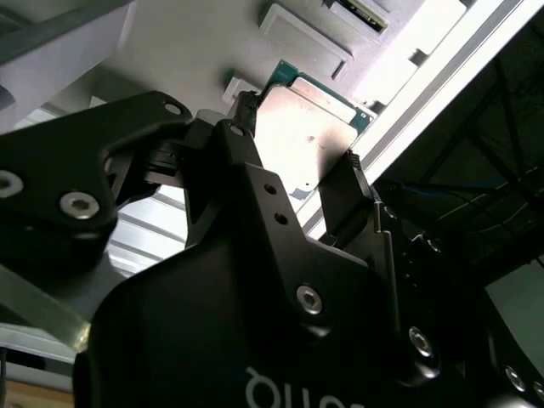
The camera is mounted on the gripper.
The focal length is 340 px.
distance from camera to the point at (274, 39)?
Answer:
197 millimetres.
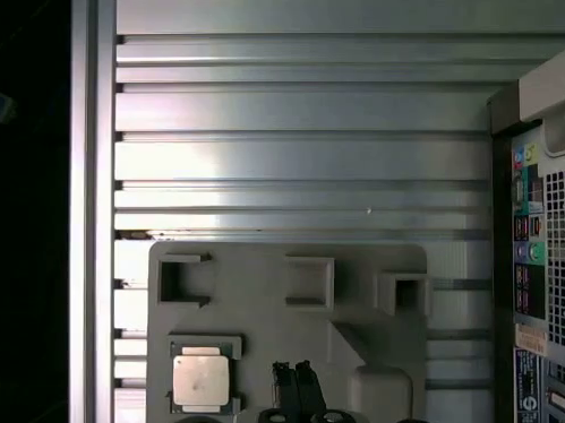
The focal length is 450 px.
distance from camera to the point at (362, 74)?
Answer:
367 millimetres.
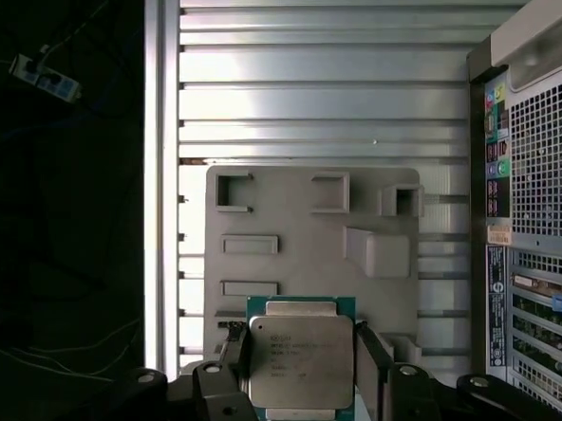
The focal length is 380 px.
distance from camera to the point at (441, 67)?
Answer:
389 millimetres.
